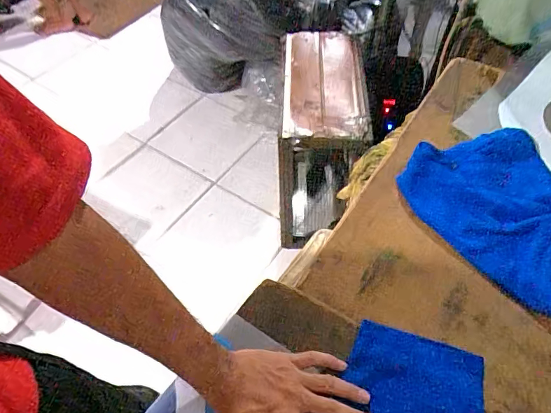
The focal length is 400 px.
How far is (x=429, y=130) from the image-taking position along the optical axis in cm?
68.0

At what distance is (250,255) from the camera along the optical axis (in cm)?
154.7

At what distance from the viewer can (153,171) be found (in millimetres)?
1758

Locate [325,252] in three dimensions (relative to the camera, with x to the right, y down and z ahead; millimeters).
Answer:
(72, 66, 569)

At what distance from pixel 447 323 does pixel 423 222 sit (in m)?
0.152

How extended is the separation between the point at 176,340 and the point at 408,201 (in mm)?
399

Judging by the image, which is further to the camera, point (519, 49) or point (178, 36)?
point (178, 36)

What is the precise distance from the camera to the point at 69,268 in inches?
12.71

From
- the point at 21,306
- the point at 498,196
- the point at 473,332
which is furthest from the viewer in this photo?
the point at 21,306

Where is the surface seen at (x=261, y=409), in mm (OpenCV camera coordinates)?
(-14, 211, 415)

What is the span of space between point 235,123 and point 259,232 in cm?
57.9

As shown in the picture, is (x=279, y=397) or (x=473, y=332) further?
(x=473, y=332)

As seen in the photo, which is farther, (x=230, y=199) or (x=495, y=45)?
(x=230, y=199)

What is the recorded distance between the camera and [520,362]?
48.4 cm

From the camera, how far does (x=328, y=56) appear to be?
4.185 ft

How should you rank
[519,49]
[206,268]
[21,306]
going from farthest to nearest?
[206,268] → [21,306] → [519,49]

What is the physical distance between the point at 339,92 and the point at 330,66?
176 millimetres

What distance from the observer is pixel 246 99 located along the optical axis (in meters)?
1.846

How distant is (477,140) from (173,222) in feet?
4.168

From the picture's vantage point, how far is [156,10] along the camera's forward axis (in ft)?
7.257

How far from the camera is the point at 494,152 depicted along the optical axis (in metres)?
0.611

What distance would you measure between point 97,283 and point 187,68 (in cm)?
180.9

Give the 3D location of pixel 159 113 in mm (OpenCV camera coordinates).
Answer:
(-543, -437, 1899)
